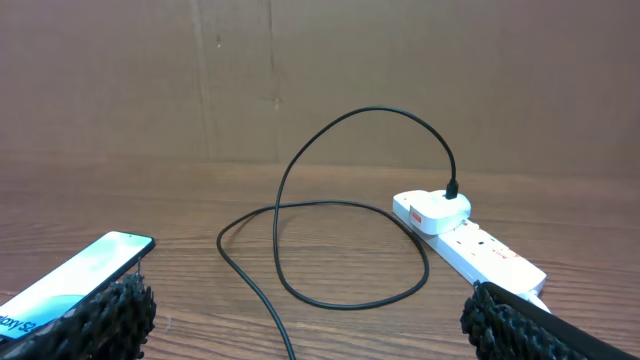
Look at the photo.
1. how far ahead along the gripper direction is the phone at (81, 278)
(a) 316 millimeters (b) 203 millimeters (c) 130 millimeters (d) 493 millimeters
b
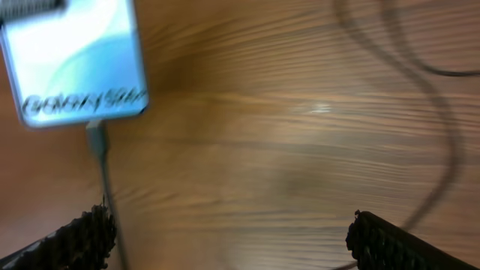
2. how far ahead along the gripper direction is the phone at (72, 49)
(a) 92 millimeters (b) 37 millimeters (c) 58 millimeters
a
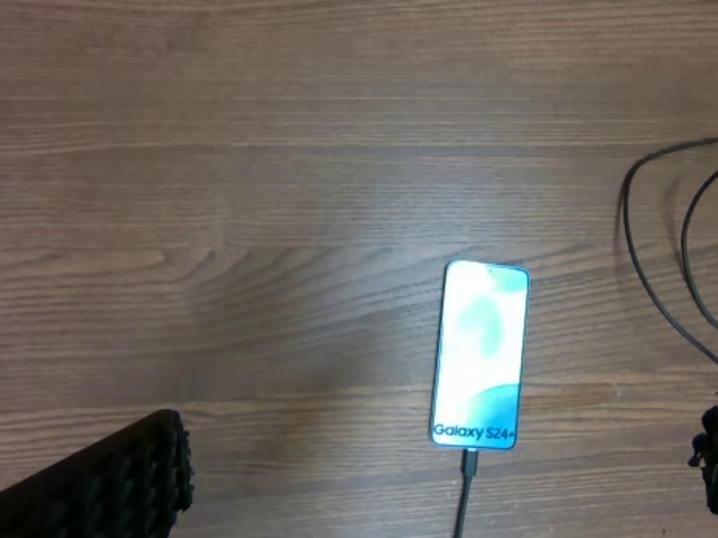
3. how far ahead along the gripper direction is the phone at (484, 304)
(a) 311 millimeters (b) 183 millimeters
a
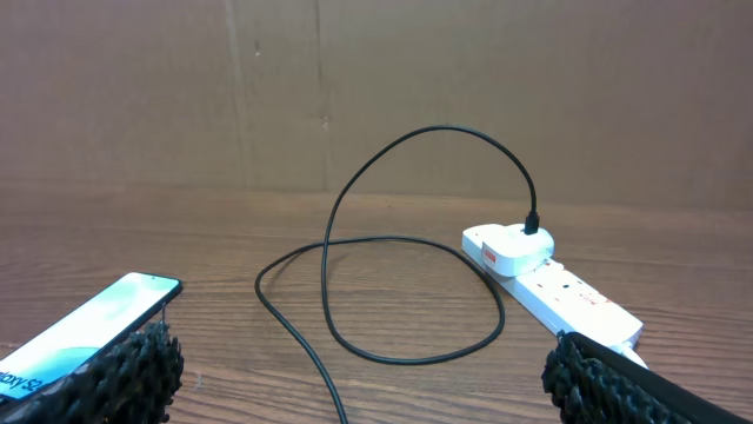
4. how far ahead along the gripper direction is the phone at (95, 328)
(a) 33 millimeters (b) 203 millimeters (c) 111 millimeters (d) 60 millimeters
b
